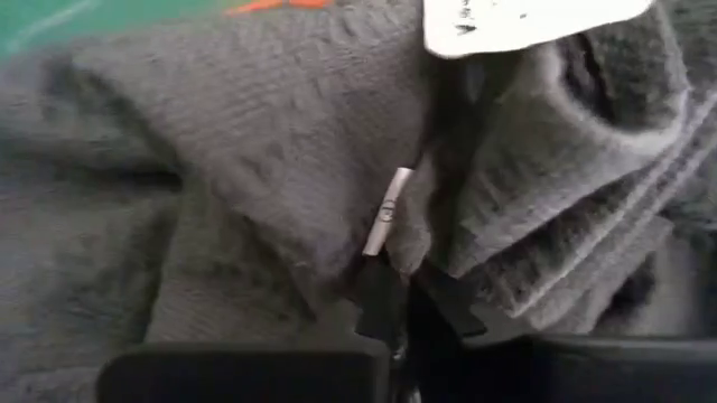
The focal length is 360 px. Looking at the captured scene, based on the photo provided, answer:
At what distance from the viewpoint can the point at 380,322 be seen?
6.4cm

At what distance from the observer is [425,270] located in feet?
0.293

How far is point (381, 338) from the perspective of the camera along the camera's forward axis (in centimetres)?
5.9

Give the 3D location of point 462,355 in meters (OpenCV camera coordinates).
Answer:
(0.015, 0.024, 0.056)

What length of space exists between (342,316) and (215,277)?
2.21 inches

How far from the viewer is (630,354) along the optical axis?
0.114ft

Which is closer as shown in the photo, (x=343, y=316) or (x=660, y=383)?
(x=660, y=383)

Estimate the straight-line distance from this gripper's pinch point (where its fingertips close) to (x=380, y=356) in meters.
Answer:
0.074

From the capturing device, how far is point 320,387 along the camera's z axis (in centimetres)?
3.6

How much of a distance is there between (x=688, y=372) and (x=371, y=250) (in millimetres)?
74

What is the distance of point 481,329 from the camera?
0.201 ft

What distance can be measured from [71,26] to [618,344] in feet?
0.795

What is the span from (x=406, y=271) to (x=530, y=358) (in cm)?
5.3

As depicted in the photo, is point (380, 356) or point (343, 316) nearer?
point (380, 356)

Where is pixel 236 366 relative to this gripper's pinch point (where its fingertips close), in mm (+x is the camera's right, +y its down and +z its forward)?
(-23, -3, -74)

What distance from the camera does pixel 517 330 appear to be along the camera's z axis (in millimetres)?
61

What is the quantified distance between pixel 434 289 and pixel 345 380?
45 millimetres

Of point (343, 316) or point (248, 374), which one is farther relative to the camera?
point (343, 316)

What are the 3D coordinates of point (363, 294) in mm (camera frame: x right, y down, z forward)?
(0, 19, 75)

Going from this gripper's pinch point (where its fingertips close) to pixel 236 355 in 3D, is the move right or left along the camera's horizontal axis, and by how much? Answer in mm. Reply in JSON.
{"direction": "left", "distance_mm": 23}

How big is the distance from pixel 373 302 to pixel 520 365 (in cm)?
3.5

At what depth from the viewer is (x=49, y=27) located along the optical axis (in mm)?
176

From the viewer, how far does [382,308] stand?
69mm

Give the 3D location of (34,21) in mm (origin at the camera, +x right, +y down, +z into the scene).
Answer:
(-161, -89, 176)
